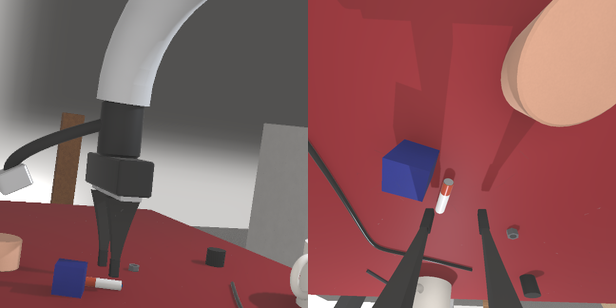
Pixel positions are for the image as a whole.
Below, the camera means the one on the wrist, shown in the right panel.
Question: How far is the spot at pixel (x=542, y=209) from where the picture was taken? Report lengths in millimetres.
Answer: 142

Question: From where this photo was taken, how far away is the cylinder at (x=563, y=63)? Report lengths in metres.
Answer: 0.050

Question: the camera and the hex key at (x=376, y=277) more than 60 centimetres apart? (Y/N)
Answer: N

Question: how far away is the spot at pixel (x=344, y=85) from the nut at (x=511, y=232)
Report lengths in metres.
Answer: 0.219

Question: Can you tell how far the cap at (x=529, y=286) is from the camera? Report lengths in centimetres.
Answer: 21.1

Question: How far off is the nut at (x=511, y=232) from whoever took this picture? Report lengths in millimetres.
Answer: 157

